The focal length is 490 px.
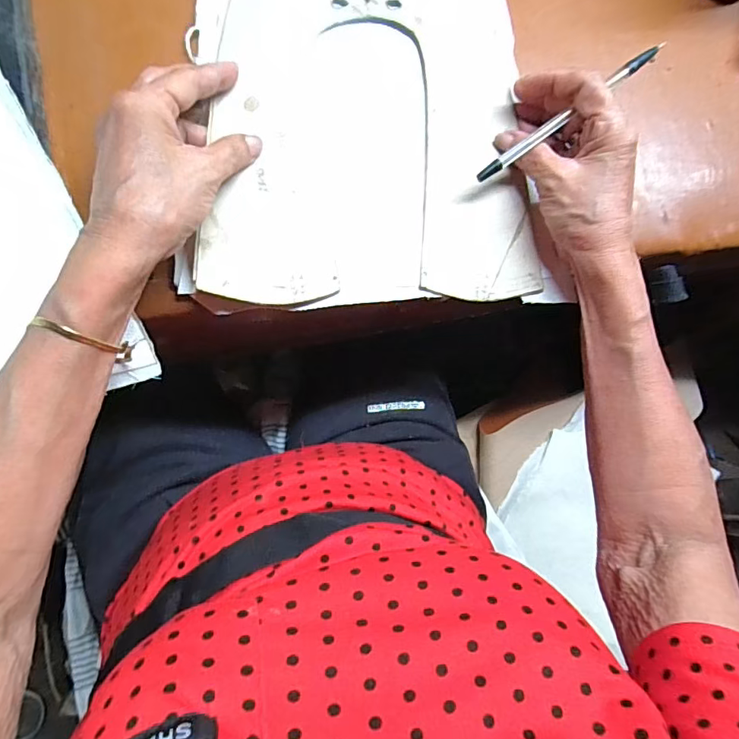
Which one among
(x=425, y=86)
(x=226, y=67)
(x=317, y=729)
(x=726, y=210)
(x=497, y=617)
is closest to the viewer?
(x=317, y=729)

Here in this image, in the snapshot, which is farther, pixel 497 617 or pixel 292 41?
pixel 292 41

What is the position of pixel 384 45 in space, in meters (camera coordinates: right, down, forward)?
(0.011, -0.222, 0.331)

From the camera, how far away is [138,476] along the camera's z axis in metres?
0.408

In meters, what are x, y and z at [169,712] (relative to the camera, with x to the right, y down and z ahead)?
(-0.074, 0.128, 0.187)

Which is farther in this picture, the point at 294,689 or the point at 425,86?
the point at 425,86

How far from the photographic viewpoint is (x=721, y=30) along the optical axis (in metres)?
0.375

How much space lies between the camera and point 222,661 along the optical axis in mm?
203

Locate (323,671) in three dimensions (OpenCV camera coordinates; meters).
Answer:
(-0.018, 0.122, 0.200)

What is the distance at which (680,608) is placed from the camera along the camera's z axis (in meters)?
0.247

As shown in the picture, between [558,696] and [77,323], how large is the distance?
266mm

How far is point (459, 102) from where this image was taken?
33.8 cm

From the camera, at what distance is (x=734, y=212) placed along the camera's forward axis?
14.45 inches

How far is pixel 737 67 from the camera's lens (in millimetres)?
375

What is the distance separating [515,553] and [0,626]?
437 mm

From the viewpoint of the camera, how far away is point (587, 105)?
295 millimetres

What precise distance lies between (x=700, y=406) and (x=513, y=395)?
0.995 ft

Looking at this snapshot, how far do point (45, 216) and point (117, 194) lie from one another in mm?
69

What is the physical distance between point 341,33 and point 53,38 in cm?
17.7

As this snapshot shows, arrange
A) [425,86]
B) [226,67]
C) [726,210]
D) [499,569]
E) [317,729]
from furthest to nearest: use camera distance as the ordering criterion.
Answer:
1. [726,210]
2. [425,86]
3. [226,67]
4. [499,569]
5. [317,729]

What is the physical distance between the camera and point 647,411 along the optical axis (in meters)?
0.299

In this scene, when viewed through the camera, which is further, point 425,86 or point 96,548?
point 96,548

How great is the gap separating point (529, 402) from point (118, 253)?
536 mm
